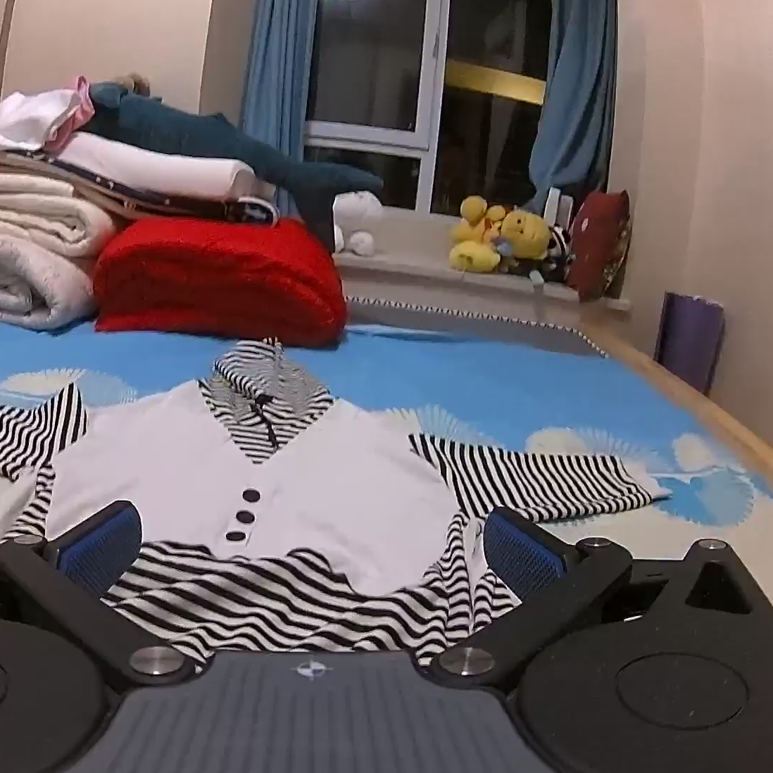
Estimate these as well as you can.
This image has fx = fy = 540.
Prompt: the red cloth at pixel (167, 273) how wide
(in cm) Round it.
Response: around 25 centimeters

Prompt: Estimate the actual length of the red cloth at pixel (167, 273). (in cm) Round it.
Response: around 55 centimeters

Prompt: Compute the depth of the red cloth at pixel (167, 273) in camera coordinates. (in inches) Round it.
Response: around 44 inches

